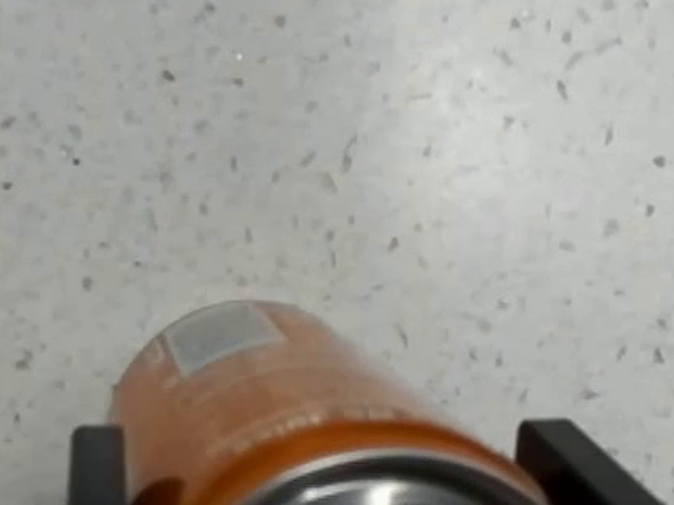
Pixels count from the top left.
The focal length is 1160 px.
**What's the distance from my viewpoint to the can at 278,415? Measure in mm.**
It's roughly 154 millimeters from the lens.

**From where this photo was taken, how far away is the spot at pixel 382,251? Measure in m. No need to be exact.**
Somewhere near 0.24 meters.

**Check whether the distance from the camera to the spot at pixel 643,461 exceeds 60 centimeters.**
No.

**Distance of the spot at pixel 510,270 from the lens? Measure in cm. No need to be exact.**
I'd say 25 centimeters.

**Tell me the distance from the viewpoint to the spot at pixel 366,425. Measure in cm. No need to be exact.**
It's 15 centimeters away.

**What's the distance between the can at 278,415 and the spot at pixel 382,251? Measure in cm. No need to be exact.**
About 9 centimeters, straight-line.

